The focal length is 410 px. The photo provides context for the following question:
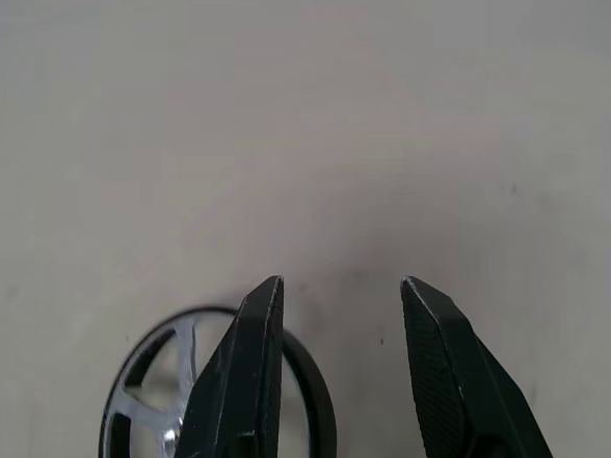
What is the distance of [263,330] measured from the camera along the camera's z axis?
76 millimetres

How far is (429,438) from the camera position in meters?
0.08

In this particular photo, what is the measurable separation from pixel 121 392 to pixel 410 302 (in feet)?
0.36

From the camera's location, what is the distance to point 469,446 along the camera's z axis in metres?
0.06

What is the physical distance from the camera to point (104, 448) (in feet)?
0.45

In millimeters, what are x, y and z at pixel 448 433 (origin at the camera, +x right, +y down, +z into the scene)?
(24, 34, 69)

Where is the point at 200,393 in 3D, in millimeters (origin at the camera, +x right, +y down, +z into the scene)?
(-18, 27, 68)

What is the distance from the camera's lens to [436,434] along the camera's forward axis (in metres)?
0.07

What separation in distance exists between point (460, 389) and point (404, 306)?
0.112 ft

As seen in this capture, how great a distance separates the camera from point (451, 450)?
6.7 cm

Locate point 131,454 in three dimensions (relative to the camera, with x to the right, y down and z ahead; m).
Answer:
(-0.060, 0.078, 0.138)

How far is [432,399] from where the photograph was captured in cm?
7.6

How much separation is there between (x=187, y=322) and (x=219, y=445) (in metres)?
0.09

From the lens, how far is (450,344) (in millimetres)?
73

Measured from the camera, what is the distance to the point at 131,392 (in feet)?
0.47

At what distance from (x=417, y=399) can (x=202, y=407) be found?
45mm
